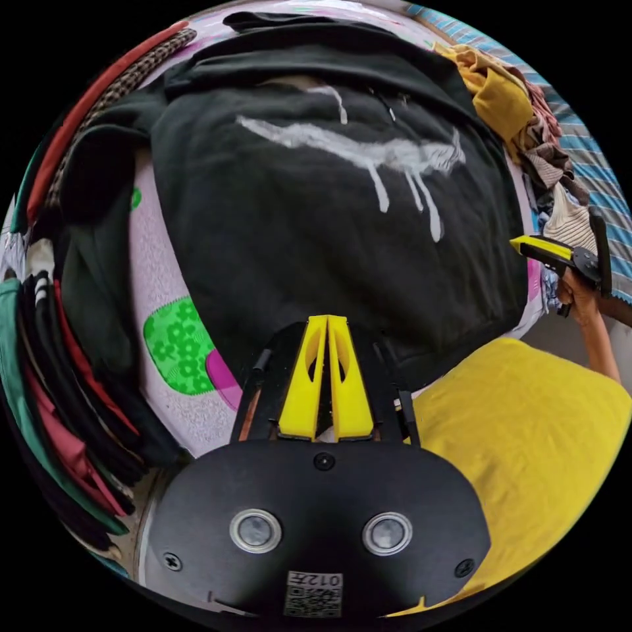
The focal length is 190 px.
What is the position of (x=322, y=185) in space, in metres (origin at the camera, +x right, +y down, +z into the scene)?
(0.003, -0.144, 0.166)

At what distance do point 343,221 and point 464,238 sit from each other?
0.670 feet

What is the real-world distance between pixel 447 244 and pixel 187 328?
0.357m

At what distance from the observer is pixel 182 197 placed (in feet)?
0.438

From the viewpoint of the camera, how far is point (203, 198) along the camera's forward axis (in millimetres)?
141

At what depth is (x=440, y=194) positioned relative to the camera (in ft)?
0.655

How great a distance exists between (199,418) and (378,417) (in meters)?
0.250

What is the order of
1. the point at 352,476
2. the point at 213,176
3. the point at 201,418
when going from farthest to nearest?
the point at 201,418
the point at 213,176
the point at 352,476

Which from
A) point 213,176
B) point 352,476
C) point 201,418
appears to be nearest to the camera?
point 352,476

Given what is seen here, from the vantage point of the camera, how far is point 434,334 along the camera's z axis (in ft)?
0.796

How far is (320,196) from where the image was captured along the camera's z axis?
6.64 inches

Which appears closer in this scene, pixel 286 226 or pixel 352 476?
pixel 352 476

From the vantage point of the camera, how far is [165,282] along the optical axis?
0.165 metres

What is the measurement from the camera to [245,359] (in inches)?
7.35

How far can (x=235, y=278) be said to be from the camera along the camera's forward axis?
0.555ft

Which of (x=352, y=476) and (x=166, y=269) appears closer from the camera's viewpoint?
(x=352, y=476)

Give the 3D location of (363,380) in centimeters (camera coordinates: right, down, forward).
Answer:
(2.0, 2.6, 8.1)

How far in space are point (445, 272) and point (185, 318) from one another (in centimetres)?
34.4

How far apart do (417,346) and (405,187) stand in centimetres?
21.7

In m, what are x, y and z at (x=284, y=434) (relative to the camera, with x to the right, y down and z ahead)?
(-0.013, 0.041, 0.061)

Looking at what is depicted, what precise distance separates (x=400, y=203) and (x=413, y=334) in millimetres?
170

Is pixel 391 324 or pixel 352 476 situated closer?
pixel 352 476

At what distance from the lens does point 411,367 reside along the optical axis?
0.251m
